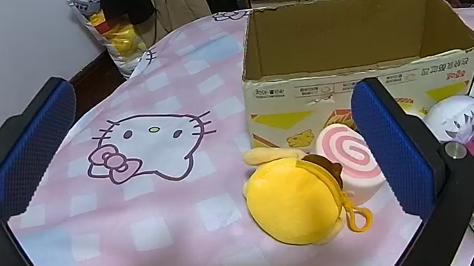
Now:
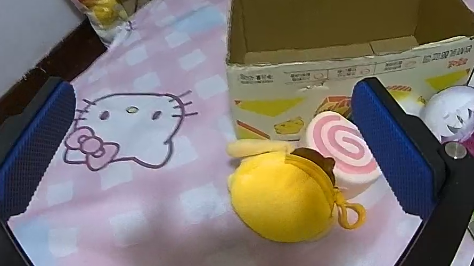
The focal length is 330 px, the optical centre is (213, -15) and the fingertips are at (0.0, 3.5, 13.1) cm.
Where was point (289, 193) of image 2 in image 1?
[299, 195]
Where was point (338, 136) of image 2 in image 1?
[345, 146]
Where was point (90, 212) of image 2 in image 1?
[112, 220]
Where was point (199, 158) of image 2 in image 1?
[217, 170]
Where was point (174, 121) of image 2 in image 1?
[194, 138]
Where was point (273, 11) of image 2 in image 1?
[286, 37]
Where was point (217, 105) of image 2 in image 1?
[234, 123]
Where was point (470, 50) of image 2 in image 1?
[467, 62]
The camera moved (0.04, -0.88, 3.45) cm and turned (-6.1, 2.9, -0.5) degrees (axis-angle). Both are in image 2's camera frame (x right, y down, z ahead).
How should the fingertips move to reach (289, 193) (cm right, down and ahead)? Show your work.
Same point in image 1: (299, 195)
Lens distortion: too large to triangulate
Depth ~ 19.6 cm
Right of the camera ~ 5.4 cm
Down from the camera ~ 14.9 cm
Offset = (right, down, depth) - fingertips = (5.4, 14.9, 19.6) - (0.0, 3.5, 13.1) = (5.4, 11.4, 6.5) cm
Between the fingers? no
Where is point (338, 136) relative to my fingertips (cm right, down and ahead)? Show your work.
Same point in image 1: (345, 146)
Lens distortion: too large to triangulate
Depth ~ 23.7 cm
Right of the camera ~ 10.3 cm
Down from the camera ~ 12.5 cm
Offset = (right, down, depth) - fingertips = (10.3, 12.5, 23.7) - (0.0, 3.5, 13.1) = (10.3, 9.0, 10.6) cm
Between the fingers? no
